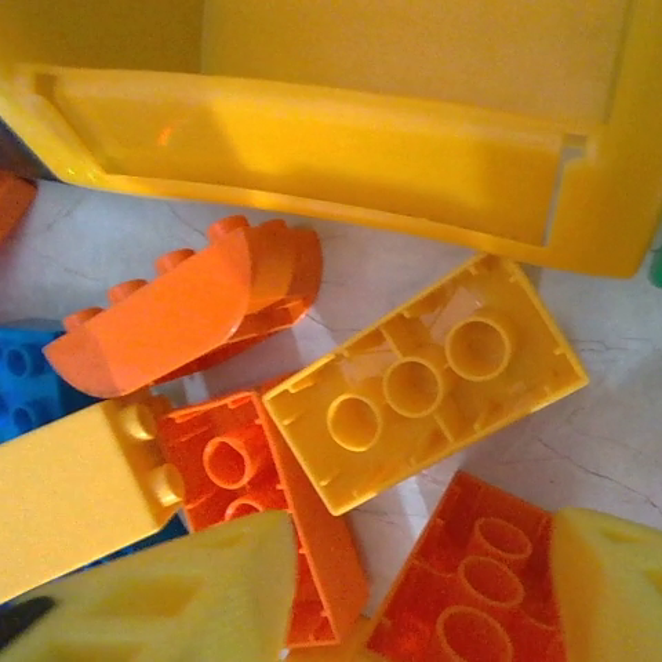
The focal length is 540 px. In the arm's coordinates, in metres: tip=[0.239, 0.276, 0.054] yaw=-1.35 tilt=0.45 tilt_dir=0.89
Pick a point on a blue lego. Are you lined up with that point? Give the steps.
Blue lego: pixel (22, 396)
Spot straight below the gripper: (469, 456)
Offset right in the picture ≈ -0.122 m
Offset up in the picture ≈ 0.012 m
Picture right, in the arm's axes = (cos(yaw), sin(yaw)) = (cos(-1.35), sin(-1.35)) = (0.219, -0.976)
Picture up, in the arm's axes = (-sin(yaw), cos(yaw)) = (0.976, 0.219)
Move = offset right · picture right + offset up · picture up = -0.122 · (0.219, -0.976) + 0.012 · (0.976, 0.219) = (-0.015, 0.122) m
New position = tip + move = (0.239, 0.276) + (-0.015, 0.122) = (0.224, 0.398) m
Length of the move = √((-0.015)² + 0.122²) = 0.123 m
Lined up (within 0.02 m)? 0.123 ≥ 0.02, so no
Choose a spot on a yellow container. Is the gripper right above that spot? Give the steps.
Yellow container: pixel (524, 131)
Spot straight below the gripper: (469, 456)
Offset right in the picture ≈ 0.017 m
Offset up in the picture ≈ 0.064 m
Picture right, in the arm's axes = (cos(yaw), sin(yaw)) = (cos(-1.35), sin(-1.35)) = (0.219, -0.976)
Picture up, in the arm's axes = (-sin(yaw), cos(yaw)) = (0.976, 0.219)
Move = offset right · picture right + offset up · picture up = 0.017 · (0.219, -0.976) + 0.064 · (0.976, 0.219) = (0.066, -0.003) m
New position = tip + move = (0.239, 0.276) + (0.066, -0.003) = (0.305, 0.273) m
Length of the move = √(0.066² + (-0.003)²) = 0.066 m
Lined up (within 0.02 m)? 0.066 ≥ 0.02, so no
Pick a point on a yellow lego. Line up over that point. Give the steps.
Yellow lego: pixel (83, 486)
Spot straight below the gripper: (469, 456)
Offset right in the picture ≈ -0.078 m
Offset up in the picture ≈ -0.001 m
Picture right, in the arm's axes = (cos(yaw), sin(yaw)) = (cos(-1.35), sin(-1.35)) = (0.219, -0.976)
Picture up, in the arm's axes = (-sin(yaw), cos(yaw)) = (0.976, 0.219)
Move = offset right · picture right + offset up · picture up = -0.078 · (0.219, -0.976) + (-0.001) · (0.976, 0.219) = (-0.018, 0.076) m
New position = tip + move = (0.239, 0.276) + (-0.018, 0.076) = (0.221, 0.352) m
Length of the move = √((-0.018)² + 0.076²) = 0.078 m
Lined up before moving (within 0.02 m)? 0.078 ≥ 0.02, so no
